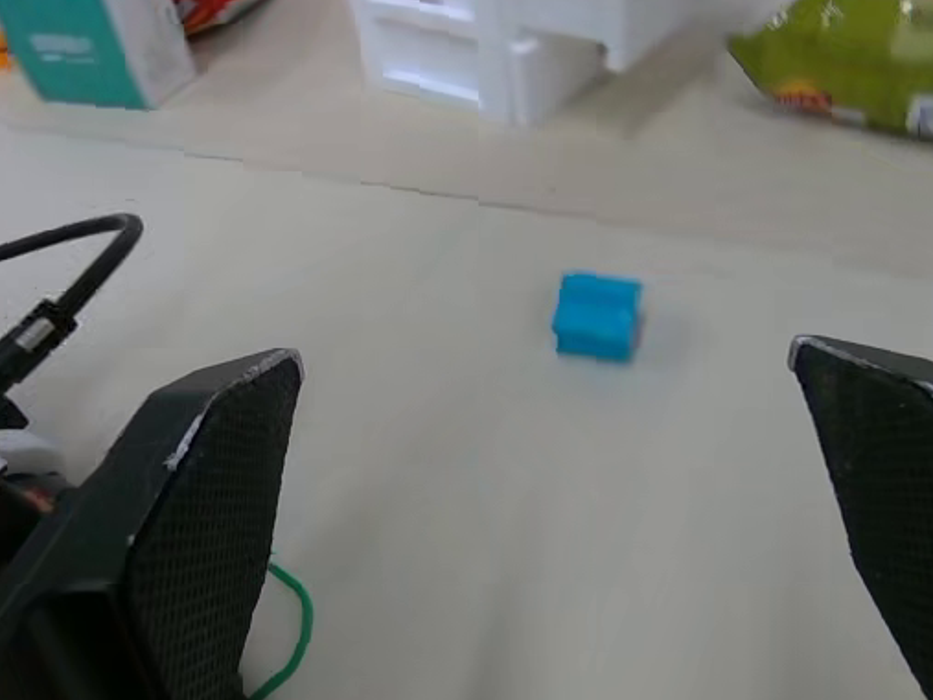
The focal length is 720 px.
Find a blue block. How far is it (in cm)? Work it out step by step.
Location: (598, 310)
Edge pixels: (556, 310), (640, 322)
Span in pixels = sqrt((640 - 556)^2 + (322 - 310)^2) = 85 px
Physical span ≈ 3.0 cm
Depth = focal length * physical span / span in pixels = 720 * 3.0 / 85 = 25.4 cm
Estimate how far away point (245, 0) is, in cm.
53.3
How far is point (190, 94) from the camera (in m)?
0.496
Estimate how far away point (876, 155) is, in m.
0.339
